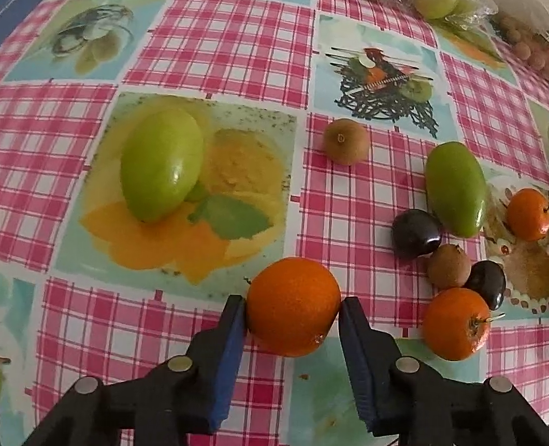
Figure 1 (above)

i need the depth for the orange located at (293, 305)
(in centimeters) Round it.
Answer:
Depth: 11 centimeters.
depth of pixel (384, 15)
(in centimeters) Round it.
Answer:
I'd say 24 centimeters.
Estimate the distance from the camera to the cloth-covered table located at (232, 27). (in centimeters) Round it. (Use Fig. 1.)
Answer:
Depth: 21 centimeters.
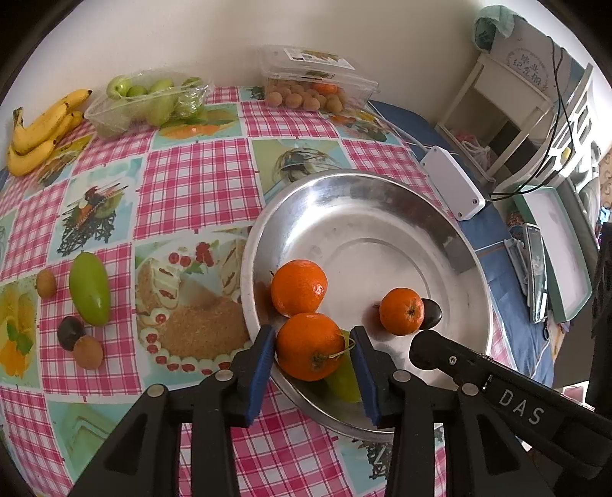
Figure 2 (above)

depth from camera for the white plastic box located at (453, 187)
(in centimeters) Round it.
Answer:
Roughly 27 centimeters from the viewpoint.
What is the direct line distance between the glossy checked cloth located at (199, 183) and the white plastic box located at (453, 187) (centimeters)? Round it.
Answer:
Somewhere around 32 centimeters.
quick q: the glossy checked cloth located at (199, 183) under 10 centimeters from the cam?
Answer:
No.
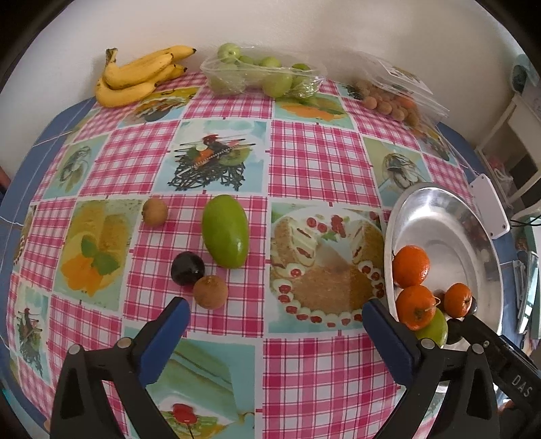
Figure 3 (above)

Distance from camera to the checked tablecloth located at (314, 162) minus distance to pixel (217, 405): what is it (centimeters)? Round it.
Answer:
Just about 10 centimeters.
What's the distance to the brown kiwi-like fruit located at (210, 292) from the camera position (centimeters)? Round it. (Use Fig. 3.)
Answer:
It's about 13 centimeters away.
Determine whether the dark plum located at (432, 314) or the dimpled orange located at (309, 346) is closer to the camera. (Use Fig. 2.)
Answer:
The dimpled orange is the nearer one.
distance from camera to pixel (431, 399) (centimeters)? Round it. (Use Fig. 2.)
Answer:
Around 7 centimeters.
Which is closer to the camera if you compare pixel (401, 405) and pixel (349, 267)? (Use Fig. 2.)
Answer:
Pixel (401, 405).
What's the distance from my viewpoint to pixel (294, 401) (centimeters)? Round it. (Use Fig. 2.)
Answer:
About 11 centimeters.
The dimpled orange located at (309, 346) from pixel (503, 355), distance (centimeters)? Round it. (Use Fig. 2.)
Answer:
Around 26 centimeters, point to point.
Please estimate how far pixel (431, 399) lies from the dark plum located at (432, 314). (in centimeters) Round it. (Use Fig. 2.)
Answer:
The distance is about 12 centimeters.
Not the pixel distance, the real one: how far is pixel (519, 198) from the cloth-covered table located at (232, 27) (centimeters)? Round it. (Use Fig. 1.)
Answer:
approx 24 centimeters
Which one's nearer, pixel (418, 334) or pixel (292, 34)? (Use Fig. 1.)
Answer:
Going with pixel (418, 334).
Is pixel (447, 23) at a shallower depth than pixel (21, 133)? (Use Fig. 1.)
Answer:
No.
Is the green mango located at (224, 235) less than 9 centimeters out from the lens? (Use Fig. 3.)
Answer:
No.
